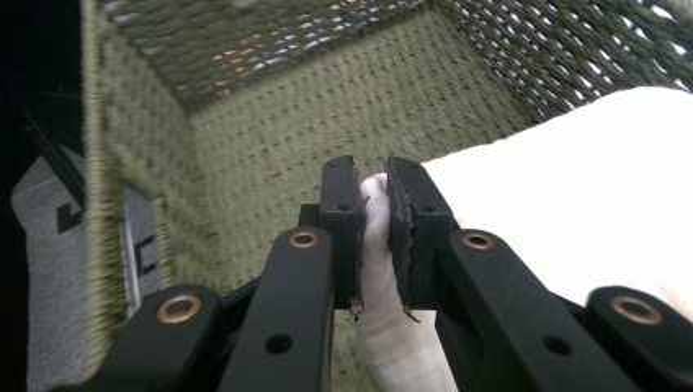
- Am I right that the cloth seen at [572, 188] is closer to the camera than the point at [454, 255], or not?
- Nope
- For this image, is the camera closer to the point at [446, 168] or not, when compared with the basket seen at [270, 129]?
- Yep
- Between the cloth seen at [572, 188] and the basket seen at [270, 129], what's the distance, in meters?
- Around 0.242 meters
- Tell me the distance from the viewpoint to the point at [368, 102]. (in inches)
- Around 11.6 inches
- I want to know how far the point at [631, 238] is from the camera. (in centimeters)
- Around 9.9 centimeters
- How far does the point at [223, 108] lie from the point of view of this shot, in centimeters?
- Around 32.2 centimeters
